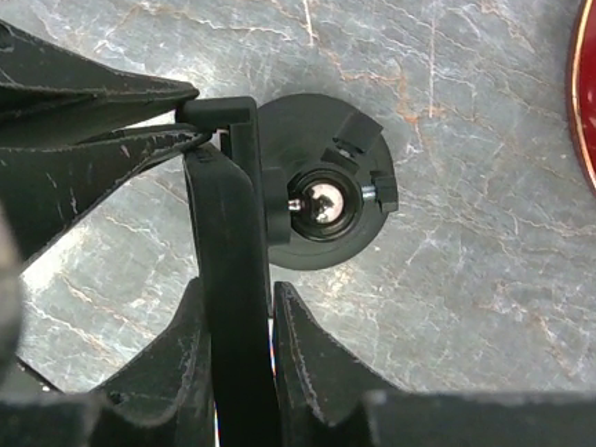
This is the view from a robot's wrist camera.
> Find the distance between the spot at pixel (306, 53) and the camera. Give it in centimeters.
34.3 centimeters.
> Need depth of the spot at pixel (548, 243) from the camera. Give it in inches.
14.5 inches.
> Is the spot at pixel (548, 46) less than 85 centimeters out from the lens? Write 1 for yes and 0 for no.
1
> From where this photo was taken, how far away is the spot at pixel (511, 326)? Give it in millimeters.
374 millimeters.
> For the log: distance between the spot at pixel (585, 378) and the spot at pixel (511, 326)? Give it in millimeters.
65 millimeters.
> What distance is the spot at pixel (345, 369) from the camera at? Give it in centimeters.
8.6 centimeters.
